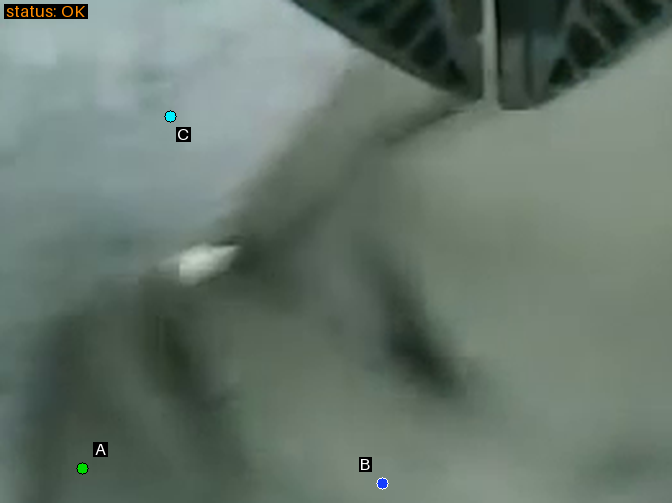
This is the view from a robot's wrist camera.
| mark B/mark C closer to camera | mark B |
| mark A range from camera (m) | 0.171 |
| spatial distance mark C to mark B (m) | 0.078 |
